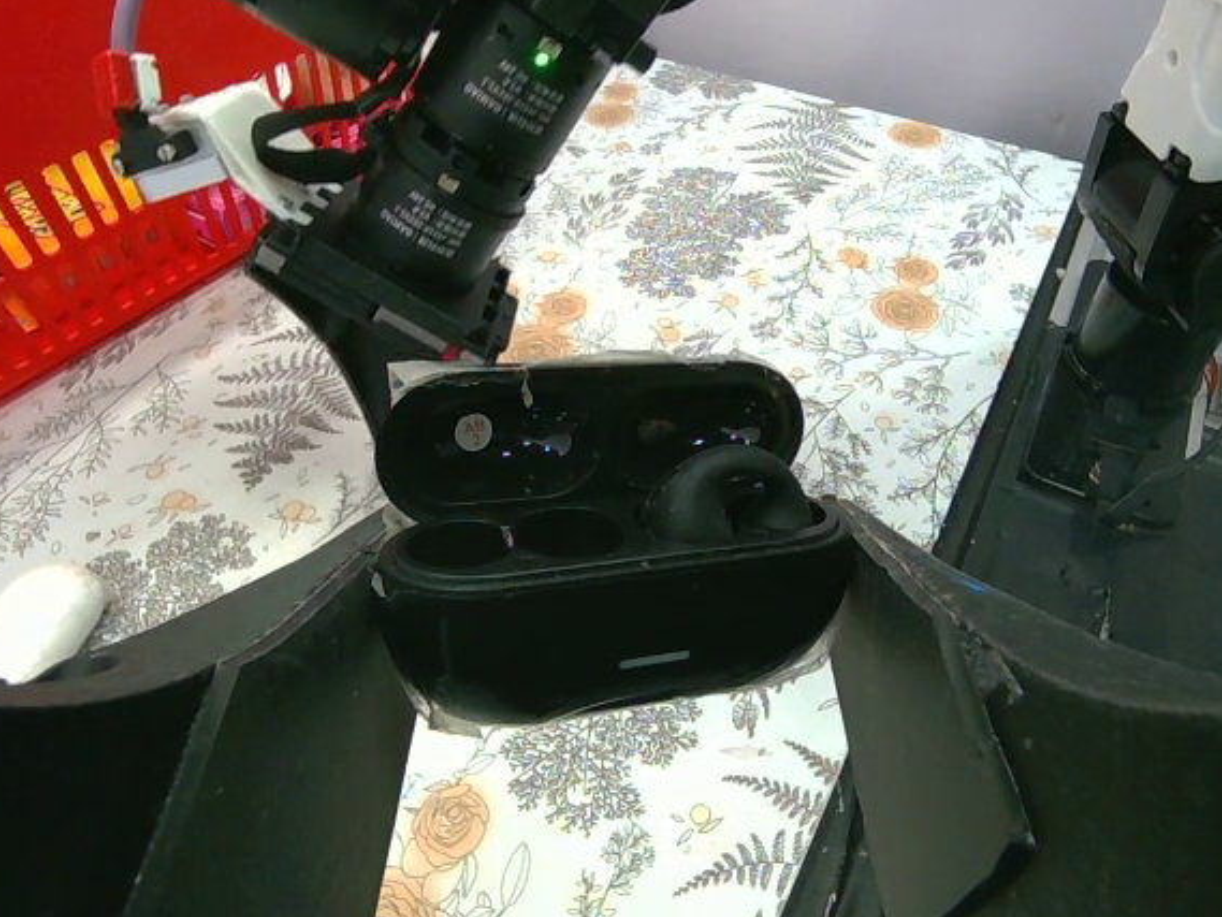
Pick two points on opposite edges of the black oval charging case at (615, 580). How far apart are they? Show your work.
Physical size ≈ 4.8 cm
Edge pixels: (600, 359), (625, 706)
Apparent size = √((625 - 600)² + (706 - 359)²) = 348 px
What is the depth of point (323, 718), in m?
0.09
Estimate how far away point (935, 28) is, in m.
0.65
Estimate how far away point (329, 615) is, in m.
0.09
